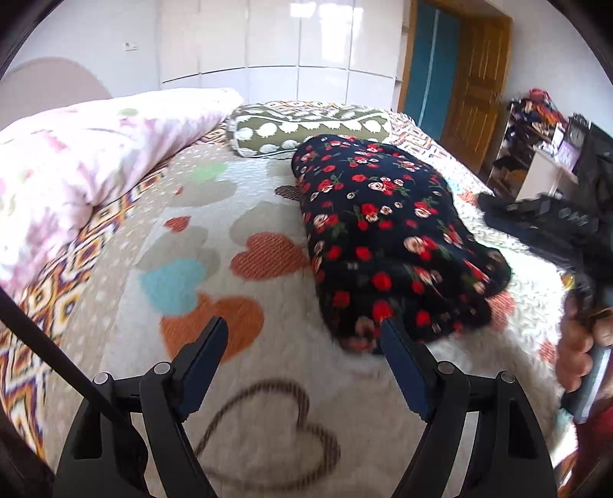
From where this photo was taken, how far away is the point at [261, 239] in millimetres? A rough figure will do. -> The depth is 322 millimeters.
How far is the point at [312, 224] from where the picture was taken in millimetres? A rough figure will do. -> I'd estimate 247 millimeters.
Find the distance between the heart-patterned quilt at pixel [191, 229] and the camera. [millimetres] A rough figure will do. -> That's 331 millimeters.
